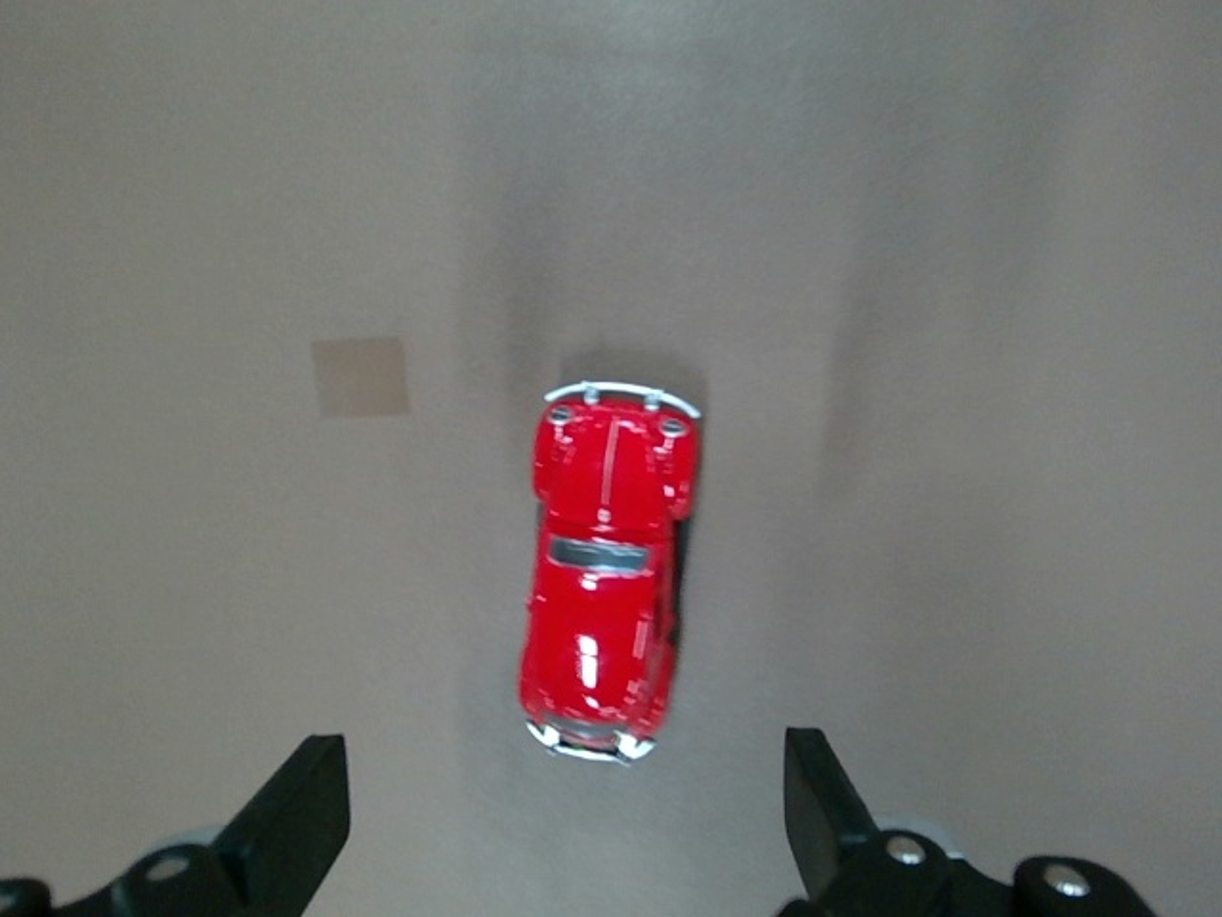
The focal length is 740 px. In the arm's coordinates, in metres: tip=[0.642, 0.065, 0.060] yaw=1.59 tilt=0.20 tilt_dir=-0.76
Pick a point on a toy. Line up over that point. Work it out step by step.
Toy: at (617, 447)
Going straight down, the gripper lands at: (598, 664)
Error right in the image: about 0.005 m
Error up in the image: about 0.058 m
Image right, in the arm's axes = (cos(yaw), sin(yaw)) = (cos(1.59), sin(1.59)) = (-0.019, 1.000)
Image up, in the arm's axes = (-sin(yaw), cos(yaw)) = (-1.000, -0.019)
Move = error right * image right + error up * image up = 0.005 * (-0.019, 1.000) + 0.058 * (-1.000, -0.019) = (-0.058, 0.004) m
New position = tip + move = (0.642, 0.065) + (-0.058, 0.004) = (0.584, 0.069) m
Distance to move = sqrt((-0.058)^2 + 0.004^2) = 0.058 m
Lined up to begin with (within 0.02 m)? 0.058 >= 0.02, so no
